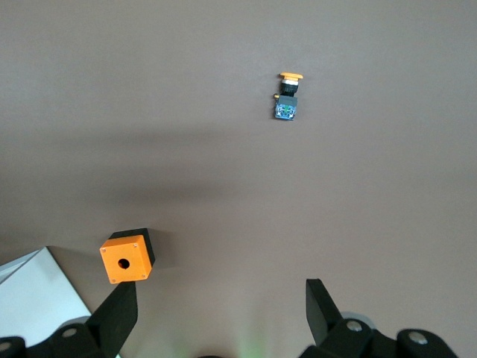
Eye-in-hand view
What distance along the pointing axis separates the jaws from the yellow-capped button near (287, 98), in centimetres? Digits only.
34.5

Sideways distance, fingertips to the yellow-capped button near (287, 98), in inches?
right: 3.7

